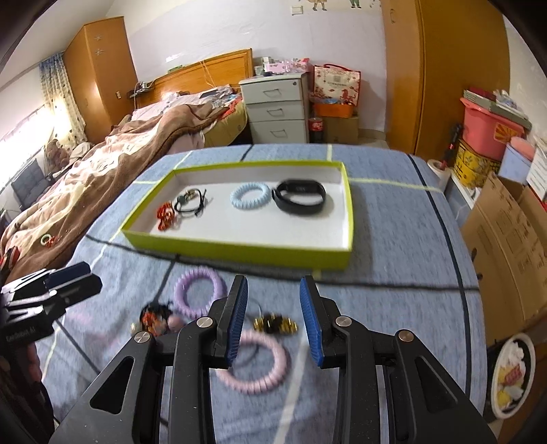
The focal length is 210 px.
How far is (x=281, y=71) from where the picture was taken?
1188mm

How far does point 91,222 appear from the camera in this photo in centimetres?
45.9

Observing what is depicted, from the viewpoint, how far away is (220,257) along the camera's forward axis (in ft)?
0.674

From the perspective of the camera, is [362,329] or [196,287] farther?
[196,287]

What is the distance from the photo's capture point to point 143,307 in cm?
17.4

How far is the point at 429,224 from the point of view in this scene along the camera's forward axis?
20.1 cm

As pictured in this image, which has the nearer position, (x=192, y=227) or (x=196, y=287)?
(x=196, y=287)

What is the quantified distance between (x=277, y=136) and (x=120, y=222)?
1242 mm

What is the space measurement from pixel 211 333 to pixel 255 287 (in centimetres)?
11.4

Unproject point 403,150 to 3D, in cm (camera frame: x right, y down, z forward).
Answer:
(73.9, -44.9, 95.8)

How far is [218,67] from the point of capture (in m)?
1.325

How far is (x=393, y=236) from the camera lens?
201 mm

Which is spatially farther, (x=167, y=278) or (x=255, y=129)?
(x=255, y=129)

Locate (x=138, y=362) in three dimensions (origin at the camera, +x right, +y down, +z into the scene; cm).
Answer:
(-4.6, 4.6, 5.1)

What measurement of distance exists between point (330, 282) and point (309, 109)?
4.780ft

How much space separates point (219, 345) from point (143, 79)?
269.6cm

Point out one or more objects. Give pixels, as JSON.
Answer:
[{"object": "pink coil hair tie", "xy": [255, 364]}, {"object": "lilac coil hair tie", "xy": [198, 292]}]

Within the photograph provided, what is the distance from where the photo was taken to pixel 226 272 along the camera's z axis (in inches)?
7.93
